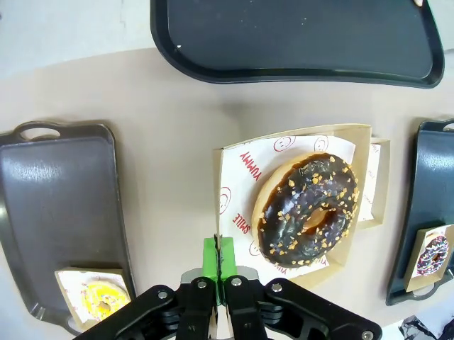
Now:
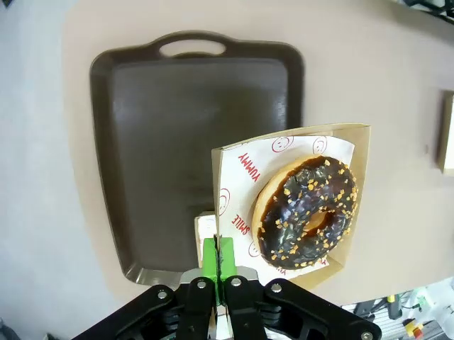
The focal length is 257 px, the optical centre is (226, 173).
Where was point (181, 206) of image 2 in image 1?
[55, 261]
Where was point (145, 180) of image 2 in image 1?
[28, 238]
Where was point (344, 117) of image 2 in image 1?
[176, 185]
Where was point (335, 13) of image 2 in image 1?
[162, 76]
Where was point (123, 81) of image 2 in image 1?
[6, 159]
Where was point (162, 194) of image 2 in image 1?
[40, 250]
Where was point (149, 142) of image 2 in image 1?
[25, 208]
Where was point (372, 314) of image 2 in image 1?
out of view
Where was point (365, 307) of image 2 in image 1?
out of view
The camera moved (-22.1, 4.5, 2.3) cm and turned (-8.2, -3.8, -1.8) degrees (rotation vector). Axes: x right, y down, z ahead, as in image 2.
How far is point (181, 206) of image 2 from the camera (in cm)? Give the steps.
In image 1: (55, 261)
Lens distortion: too large to triangulate
Estimated depth: about 39.0 cm
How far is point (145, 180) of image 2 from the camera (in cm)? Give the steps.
In image 1: (28, 238)
Lens distortion: too large to triangulate
Estimated depth: about 37.6 cm
